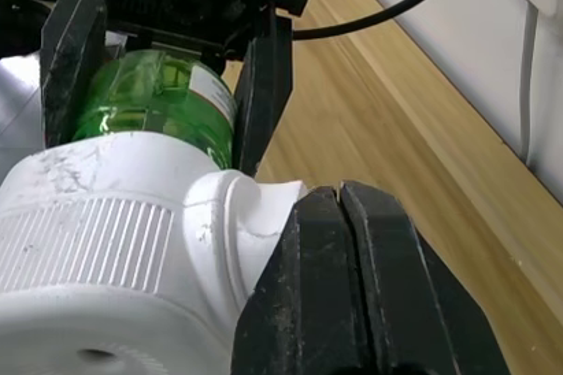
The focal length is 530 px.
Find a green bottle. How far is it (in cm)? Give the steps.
Location: (140, 80)
Opposite edges: (89, 90), (233, 117)
Size in pixels = sqrt((233 - 89)**2 + (117 - 90)**2) = 147 px
Actual size ~ 4.1 cm
Distance = focal length * actual size / size in pixels = 530 * 4.1 / 147 = 14.8 cm
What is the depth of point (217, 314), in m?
0.087
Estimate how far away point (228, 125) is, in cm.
15.2
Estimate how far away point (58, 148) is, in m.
0.107
